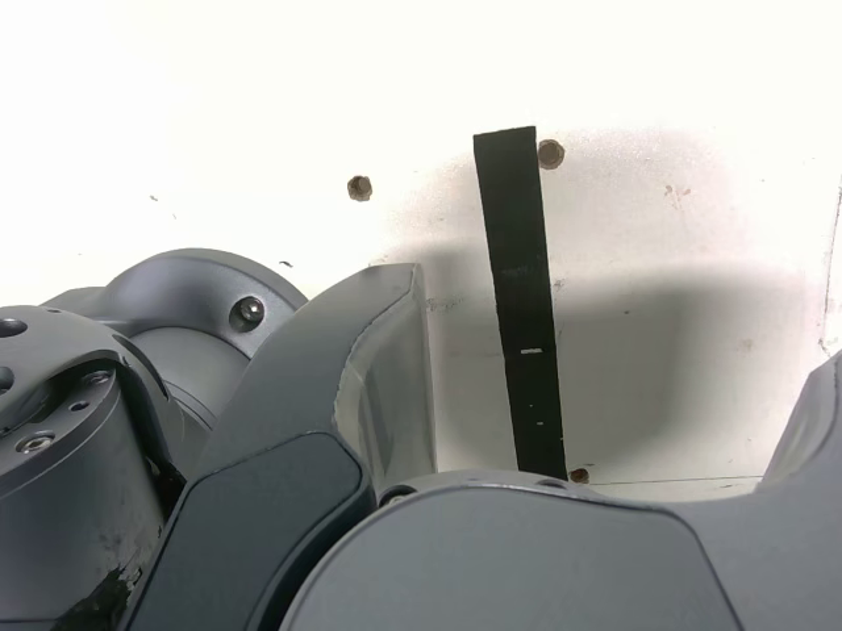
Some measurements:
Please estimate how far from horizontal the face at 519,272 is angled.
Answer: 0°.
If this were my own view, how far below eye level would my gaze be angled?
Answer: 64°.
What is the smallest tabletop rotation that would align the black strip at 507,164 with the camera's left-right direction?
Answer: 79°.
